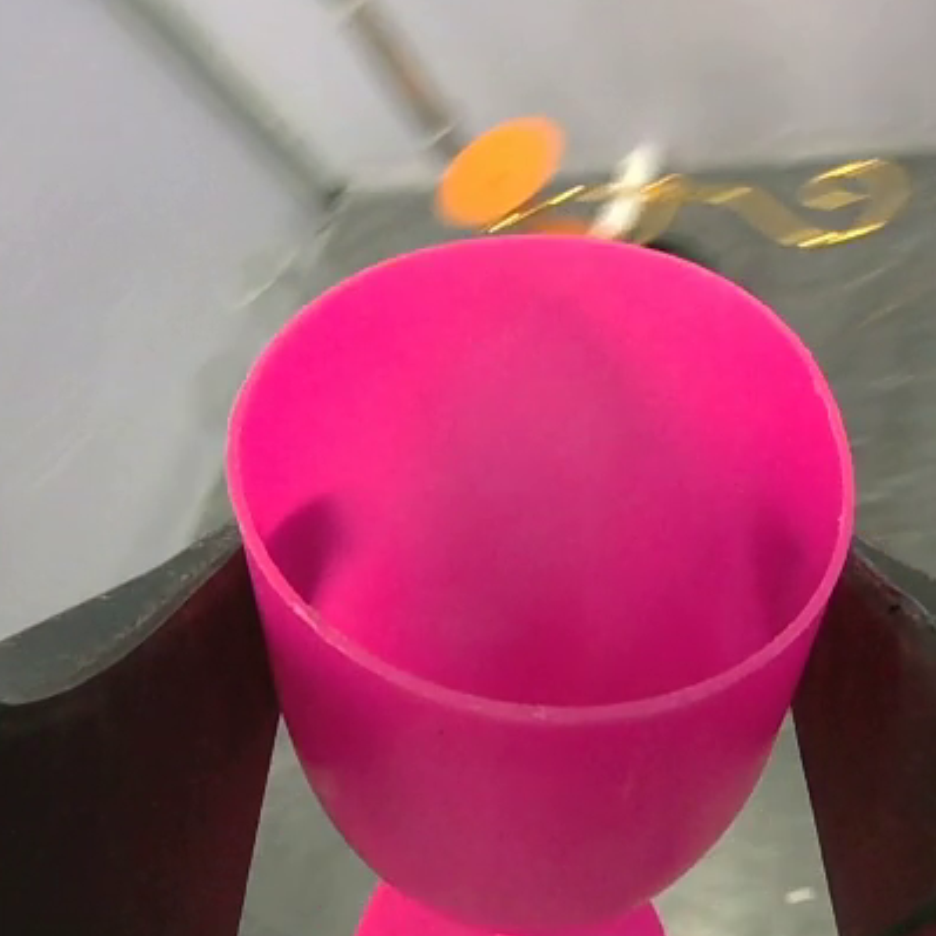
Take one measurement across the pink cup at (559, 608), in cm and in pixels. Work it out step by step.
True size ≈ 6.0 cm
Endpoints: (261, 608), (822, 608)
Apparent size = 822 − 261 = 561 px
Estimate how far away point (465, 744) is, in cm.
8.6
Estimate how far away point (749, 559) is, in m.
0.135
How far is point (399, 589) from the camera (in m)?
0.154
